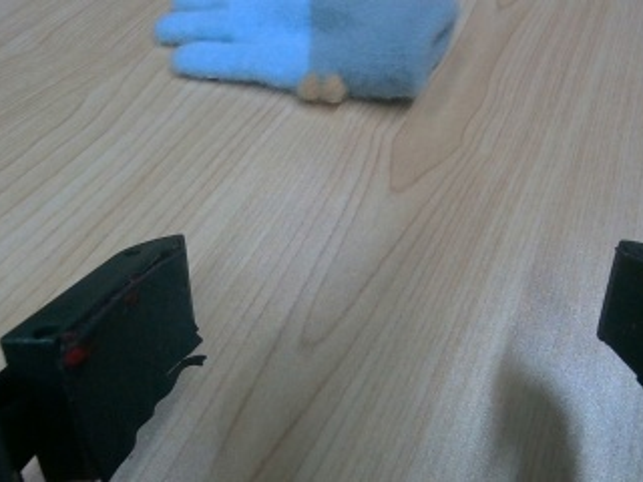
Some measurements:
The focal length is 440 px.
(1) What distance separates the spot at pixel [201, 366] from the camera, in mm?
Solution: around 113 millimetres
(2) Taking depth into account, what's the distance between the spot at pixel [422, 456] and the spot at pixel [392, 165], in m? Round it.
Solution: around 0.09 metres
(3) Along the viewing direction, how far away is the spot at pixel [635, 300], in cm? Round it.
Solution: around 8 centimetres
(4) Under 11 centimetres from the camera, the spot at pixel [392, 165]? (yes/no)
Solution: no
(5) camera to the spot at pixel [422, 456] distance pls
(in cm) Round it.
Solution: around 10 centimetres
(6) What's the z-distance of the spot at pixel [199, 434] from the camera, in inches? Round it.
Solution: around 4 inches
